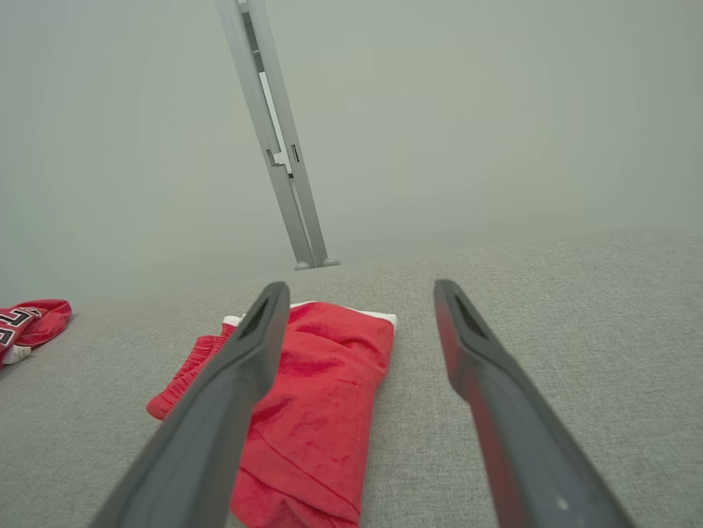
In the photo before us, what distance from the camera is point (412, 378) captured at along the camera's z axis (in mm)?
281

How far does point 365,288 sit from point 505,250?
18.2 cm

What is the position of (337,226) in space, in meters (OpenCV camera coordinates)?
(-0.030, -0.082, 0.807)

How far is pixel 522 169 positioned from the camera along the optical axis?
720 millimetres

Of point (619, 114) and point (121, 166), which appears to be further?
point (121, 166)

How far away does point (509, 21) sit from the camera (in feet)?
2.002

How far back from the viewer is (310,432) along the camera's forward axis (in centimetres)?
21.1

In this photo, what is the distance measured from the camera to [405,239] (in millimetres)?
807

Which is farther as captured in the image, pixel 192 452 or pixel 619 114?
pixel 619 114

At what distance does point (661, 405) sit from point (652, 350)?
55 millimetres

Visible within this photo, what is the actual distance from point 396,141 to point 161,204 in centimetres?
53.8

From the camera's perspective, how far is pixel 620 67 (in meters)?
0.627

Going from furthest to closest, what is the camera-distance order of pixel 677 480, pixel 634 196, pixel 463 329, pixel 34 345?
pixel 634 196 > pixel 34 345 > pixel 677 480 > pixel 463 329

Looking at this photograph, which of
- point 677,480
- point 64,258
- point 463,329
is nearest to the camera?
point 463,329

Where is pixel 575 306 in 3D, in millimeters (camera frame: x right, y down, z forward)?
(201, 38, 323)

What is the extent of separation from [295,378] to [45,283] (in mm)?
1036

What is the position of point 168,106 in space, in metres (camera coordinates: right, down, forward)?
(-0.367, -0.316, 0.716)

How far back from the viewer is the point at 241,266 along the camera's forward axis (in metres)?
0.868

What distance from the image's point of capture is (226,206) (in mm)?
802

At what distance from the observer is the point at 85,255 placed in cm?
88.3

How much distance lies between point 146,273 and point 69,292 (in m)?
0.241

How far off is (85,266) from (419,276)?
887 mm

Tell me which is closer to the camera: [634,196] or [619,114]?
[619,114]
